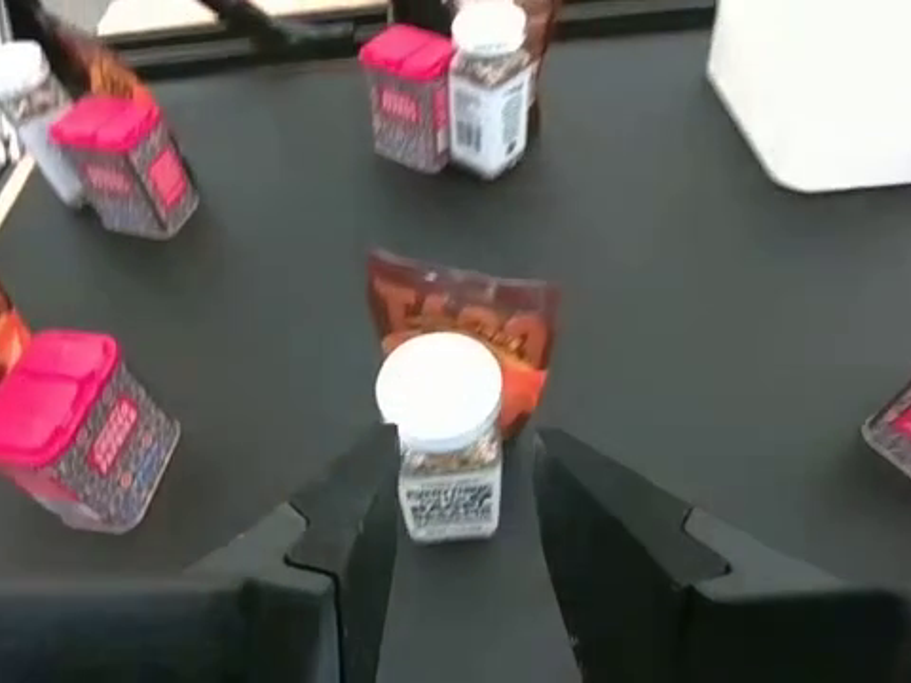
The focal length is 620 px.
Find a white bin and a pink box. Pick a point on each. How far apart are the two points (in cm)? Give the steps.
White bin: at (868, 84), depth ~ 38.7 cm
Pink box: at (71, 429), depth ~ 25.9 cm
Gap in the image plane ~ 47.9 cm
Depth gap = 38.7 - 25.9 = 12.8 cm
Straight-line distance = sqrt(gap in the image plane**2 + depth gap**2) = sqrt(47.9**2 + 12.8**2) = 49.6 cm
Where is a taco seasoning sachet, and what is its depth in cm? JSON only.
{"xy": [429, 296], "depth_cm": 24.2}
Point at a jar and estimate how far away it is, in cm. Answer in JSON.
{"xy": [441, 378], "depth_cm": 22.3}
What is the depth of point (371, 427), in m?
0.336
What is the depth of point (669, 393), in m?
0.333
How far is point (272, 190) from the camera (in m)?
0.471
